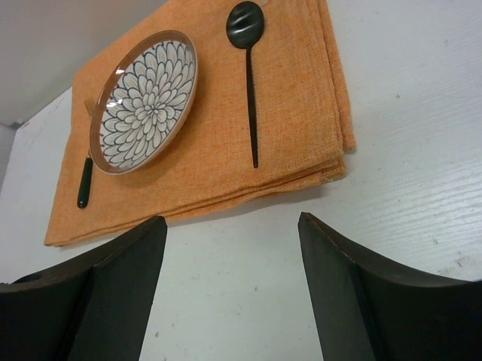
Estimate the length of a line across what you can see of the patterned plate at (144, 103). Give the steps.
True size ≈ 20.1 cm
Edges: (109, 173), (180, 32)
Size in pixels = sqrt((180 - 109)^2 + (173 - 32)^2) = 158 px
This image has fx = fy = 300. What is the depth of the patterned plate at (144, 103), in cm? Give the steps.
Depth = focal length * true size / size in pixels = 300 * 20.1 / 158 = 38.2 cm
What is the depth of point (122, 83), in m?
0.444
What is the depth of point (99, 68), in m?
0.521
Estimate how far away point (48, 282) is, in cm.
6.9
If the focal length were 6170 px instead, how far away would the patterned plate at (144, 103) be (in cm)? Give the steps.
Depth = focal length * true size / size in pixels = 6170 * 20.1 / 158 = 784.9 cm
